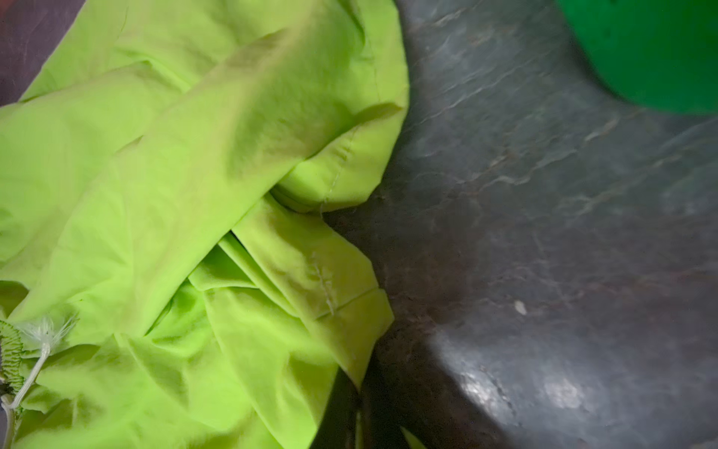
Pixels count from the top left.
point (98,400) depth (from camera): 0.19 m
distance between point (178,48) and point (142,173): 0.09 m
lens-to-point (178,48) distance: 0.17 m
